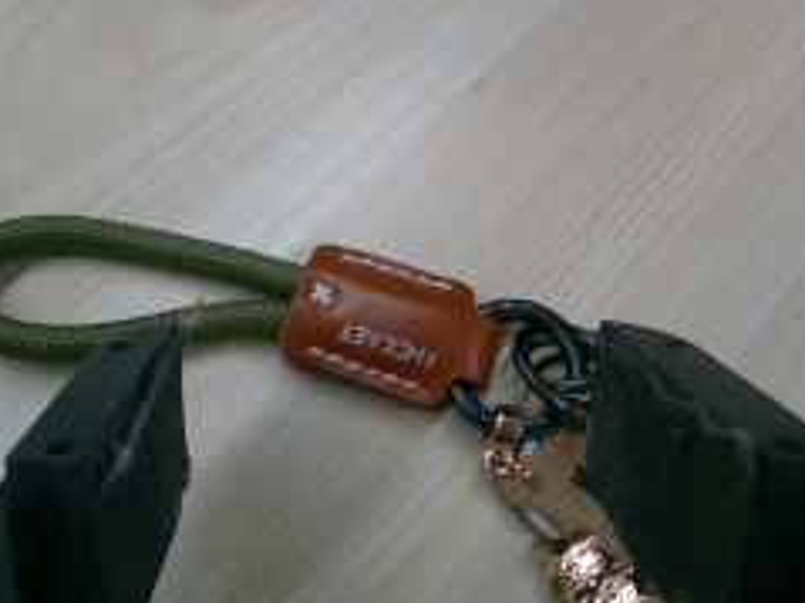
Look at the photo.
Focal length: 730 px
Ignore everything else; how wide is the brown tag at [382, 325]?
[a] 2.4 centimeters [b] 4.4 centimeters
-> a
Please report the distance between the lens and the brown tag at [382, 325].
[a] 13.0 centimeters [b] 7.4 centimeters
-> a
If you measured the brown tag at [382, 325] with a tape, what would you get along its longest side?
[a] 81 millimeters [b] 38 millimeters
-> b
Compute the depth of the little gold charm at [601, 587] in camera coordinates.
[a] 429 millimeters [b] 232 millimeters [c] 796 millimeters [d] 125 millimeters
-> d
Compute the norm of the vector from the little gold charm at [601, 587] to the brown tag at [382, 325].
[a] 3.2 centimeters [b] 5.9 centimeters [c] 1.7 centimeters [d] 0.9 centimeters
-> b
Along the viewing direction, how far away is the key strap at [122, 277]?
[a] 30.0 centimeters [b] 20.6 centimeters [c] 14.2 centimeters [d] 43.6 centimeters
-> c
